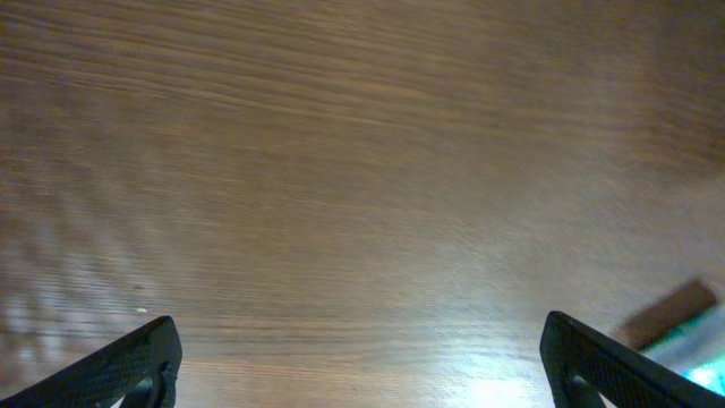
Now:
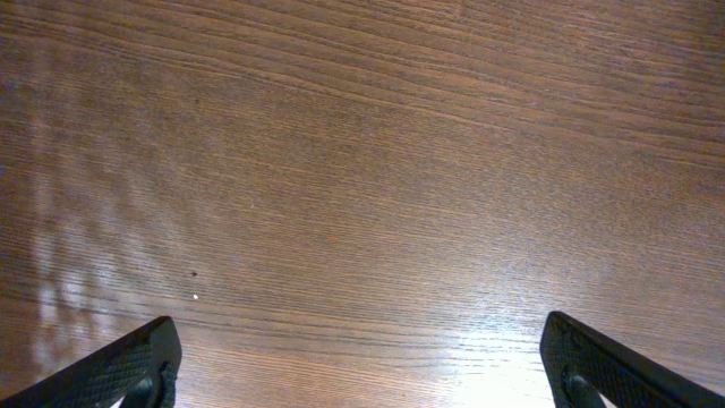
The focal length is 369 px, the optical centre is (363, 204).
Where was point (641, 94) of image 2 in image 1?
[538, 90]
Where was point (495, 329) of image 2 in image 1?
[433, 316]
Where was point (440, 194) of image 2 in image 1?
[366, 193]
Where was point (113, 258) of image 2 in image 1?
[56, 279]
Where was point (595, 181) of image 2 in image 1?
[507, 172]
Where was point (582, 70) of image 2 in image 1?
[483, 72]
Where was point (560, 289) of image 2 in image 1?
[488, 274]
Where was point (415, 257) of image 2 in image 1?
[349, 255]
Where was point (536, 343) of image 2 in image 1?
[473, 327]
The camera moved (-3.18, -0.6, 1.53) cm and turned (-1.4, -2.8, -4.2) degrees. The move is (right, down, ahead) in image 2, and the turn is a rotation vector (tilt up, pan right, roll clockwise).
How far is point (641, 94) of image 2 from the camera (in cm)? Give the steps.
In image 1: (538, 90)
Lens distortion: small
Corrected for the turn = (538, 90) rotated by (1.4, 2.8, 4.2) degrees = (571, 91)
Disparity in x = 571 - 641 = -70 px
Pixels from centre = 571 - 363 = 208 px
Depth = (focal length × move right - pixels from centre × move ahead) / disparity = (369 × (-3.18) - 208 × 1.53) / (-70) = (-1173.42 - 318.24) / (-70) = -1491.66 / (-70) = 21.3 cm
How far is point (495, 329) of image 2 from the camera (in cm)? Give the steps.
In image 1: (433, 316)
Lens distortion: small
Corrected for the turn = (433, 316) rotated by (1.4, 2.8, 4.2) degrees = (443, 313)
Disparity in x = 443 - 495 = -52 px
Pixels from centre = 443 - 363 = 80 px
Depth = (focal length × move right - pixels from centre × move ahead) / disparity = (369 × (-3.18) - 80 × 1.53) / (-52) = (-1173.42 - 122.4) / (-52) = -1295.82 / (-52) = 24.9 cm
